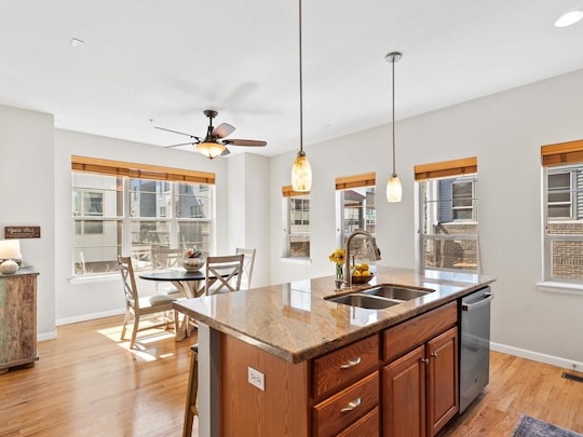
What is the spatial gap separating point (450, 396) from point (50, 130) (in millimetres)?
4907

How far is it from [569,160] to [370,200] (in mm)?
2263

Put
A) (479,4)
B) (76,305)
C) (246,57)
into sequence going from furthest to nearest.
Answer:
(76,305)
(246,57)
(479,4)

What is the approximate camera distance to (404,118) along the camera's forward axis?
412 centimetres

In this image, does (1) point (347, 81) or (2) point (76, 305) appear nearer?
(1) point (347, 81)

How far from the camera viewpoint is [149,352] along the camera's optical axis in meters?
3.47

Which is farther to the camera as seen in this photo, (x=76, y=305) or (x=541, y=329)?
(x=76, y=305)

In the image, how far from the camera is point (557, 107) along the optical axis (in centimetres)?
298

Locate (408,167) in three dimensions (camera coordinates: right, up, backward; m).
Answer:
(1.49, 0.64, -4.08)

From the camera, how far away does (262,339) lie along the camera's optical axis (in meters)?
1.22

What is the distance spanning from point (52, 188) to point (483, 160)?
4.97 meters

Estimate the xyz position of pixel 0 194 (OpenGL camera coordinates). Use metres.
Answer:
(-3.22, 0.26, -3.69)

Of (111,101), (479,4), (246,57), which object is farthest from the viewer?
(111,101)

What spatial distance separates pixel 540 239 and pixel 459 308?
165cm

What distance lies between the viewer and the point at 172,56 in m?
2.70

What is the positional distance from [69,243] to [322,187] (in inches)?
147

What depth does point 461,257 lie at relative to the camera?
3.71 metres

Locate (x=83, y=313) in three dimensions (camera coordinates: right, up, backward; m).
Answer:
(-2.96, -1.36, -4.65)

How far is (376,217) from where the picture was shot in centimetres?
446

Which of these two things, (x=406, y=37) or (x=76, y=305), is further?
(x=76, y=305)

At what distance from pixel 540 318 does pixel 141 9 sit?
419 centimetres

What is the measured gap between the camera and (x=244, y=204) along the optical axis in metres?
5.81

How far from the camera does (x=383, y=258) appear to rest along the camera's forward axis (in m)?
4.34
